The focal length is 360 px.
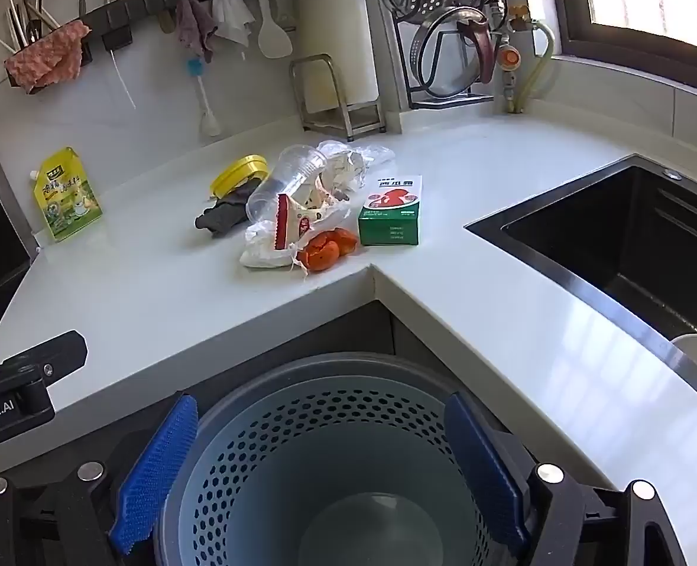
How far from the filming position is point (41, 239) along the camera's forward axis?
0.58 m

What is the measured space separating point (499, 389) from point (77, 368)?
224mm

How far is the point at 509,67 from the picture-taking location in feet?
1.92

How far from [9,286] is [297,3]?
32.06 inches

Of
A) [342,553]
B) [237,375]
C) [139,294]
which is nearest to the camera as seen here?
[237,375]

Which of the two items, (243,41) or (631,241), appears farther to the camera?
(243,41)

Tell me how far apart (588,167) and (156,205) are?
2.253ft

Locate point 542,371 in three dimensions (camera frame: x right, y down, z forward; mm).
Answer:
(110, 48, 180)

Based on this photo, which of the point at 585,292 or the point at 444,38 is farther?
the point at 444,38

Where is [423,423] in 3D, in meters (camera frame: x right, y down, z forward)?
(0.068, 0.123, 0.300)

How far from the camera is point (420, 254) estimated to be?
0.29 metres

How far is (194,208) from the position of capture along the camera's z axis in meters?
0.50

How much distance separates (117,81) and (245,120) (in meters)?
0.30

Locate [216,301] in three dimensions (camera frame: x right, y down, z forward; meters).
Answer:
(-0.110, 0.014, 0.289)

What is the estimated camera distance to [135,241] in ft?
1.47

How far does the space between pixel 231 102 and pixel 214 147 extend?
0.11 m

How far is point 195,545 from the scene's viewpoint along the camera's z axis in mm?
218

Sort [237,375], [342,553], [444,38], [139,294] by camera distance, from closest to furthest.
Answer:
1. [237,375]
2. [139,294]
3. [342,553]
4. [444,38]

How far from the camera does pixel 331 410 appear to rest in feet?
1.09

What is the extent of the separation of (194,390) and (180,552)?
13.6 cm

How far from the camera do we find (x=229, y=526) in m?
0.28

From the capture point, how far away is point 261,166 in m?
0.40

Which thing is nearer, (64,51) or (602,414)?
(602,414)
